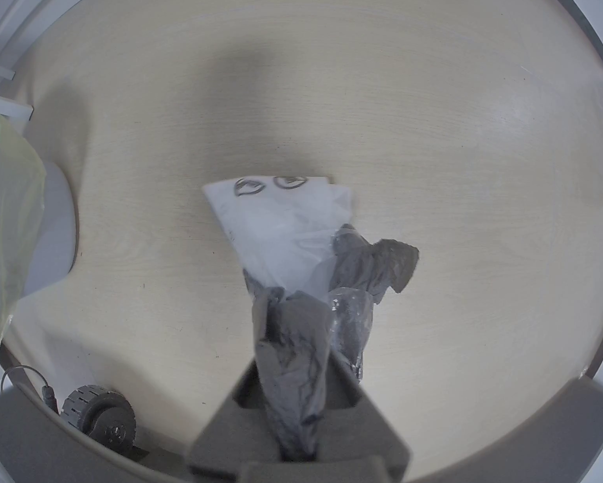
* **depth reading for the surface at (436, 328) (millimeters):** 216
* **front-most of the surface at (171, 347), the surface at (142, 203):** surface at (142, 203)
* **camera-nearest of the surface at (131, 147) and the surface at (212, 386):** surface at (131, 147)
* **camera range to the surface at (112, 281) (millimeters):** 188
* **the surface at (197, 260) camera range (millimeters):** 187
